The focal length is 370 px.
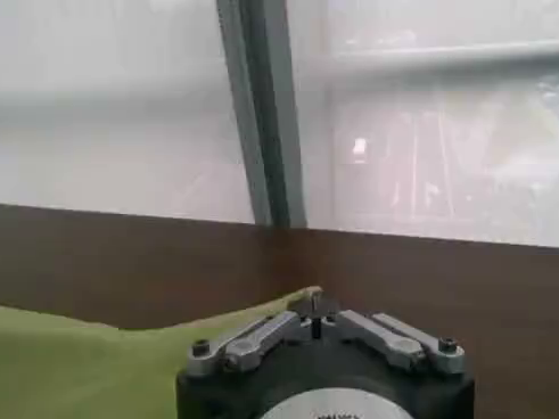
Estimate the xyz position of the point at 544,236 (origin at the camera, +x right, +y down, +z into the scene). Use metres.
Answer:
(0.410, 0.041, 0.553)

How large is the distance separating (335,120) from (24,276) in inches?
18.64

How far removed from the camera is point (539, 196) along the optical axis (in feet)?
1.749

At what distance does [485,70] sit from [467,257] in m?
0.265

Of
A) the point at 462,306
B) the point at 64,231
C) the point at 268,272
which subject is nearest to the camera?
the point at 462,306

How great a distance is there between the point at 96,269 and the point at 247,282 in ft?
0.658

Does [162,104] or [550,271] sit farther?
[162,104]

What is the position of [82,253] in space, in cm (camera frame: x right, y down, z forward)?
(-26.1, 5.8, 49.9)

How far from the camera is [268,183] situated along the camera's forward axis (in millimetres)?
668

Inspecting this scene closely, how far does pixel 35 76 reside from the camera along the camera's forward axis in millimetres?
684

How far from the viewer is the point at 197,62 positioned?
594mm

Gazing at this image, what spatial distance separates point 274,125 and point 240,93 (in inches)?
2.93

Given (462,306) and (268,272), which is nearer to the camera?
(462,306)

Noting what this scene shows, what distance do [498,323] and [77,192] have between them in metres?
0.786

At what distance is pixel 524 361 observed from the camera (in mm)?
267

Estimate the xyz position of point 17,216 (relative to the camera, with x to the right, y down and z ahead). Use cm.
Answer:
(-43.9, 1.3, 63.4)

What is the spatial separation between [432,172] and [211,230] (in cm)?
34.6

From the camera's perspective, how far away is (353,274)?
0.384 metres

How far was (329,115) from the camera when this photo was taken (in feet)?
1.896

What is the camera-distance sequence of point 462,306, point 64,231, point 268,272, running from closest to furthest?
point 462,306 < point 268,272 < point 64,231

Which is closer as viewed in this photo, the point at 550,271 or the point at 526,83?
the point at 550,271

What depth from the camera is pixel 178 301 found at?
0.385 m

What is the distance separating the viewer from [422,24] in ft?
1.573
